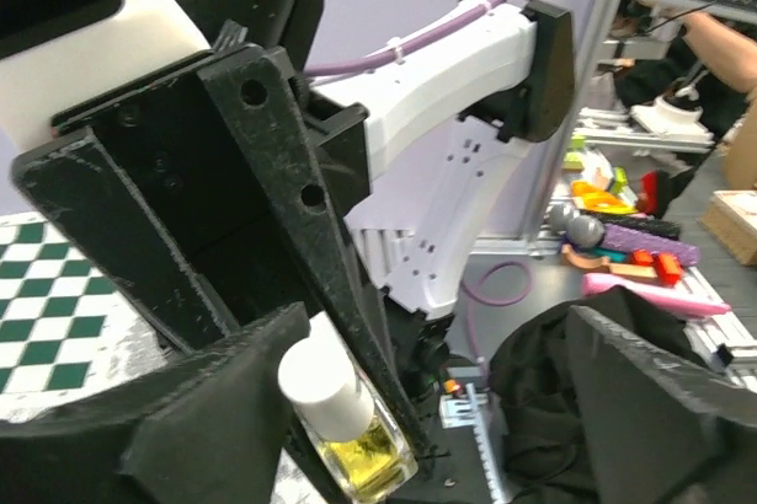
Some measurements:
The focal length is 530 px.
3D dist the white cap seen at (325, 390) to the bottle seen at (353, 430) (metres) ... 0.02
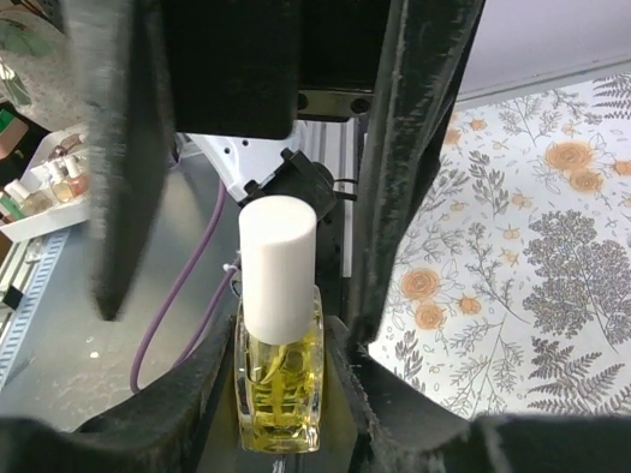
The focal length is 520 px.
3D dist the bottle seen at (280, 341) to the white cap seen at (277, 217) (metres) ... 0.03
